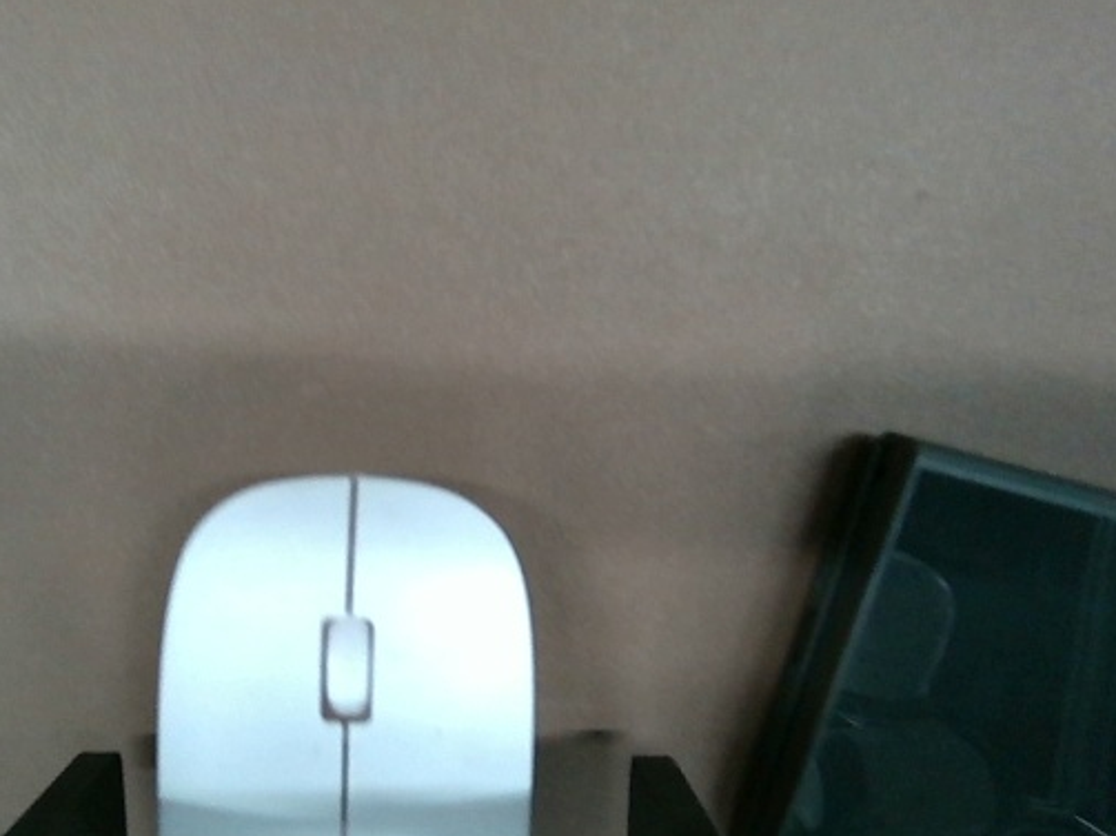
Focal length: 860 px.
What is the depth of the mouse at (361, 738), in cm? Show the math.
Physical size ≈ 5.5 cm
Edge pixels: (158, 738), (533, 738)
Apparent size = 533 - 158 = 375 px
Depth = focal length × physical size / apparent size = 860 × 5.5 / 375 = 12.6 cm
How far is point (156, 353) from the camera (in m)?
0.139
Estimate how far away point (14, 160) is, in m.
0.134
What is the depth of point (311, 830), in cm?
12.5
